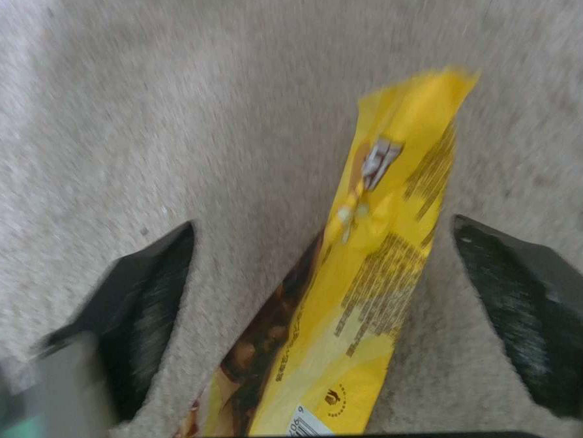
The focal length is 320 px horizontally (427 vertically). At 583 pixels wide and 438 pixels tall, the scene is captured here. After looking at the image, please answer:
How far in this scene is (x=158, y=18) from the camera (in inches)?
7.60

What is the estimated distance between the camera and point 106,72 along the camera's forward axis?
0.20 m

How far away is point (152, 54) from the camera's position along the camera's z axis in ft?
0.63

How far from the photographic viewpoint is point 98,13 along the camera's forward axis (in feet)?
0.66

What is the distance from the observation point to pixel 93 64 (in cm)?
19.8

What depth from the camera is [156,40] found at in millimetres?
193

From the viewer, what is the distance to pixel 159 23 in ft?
0.63
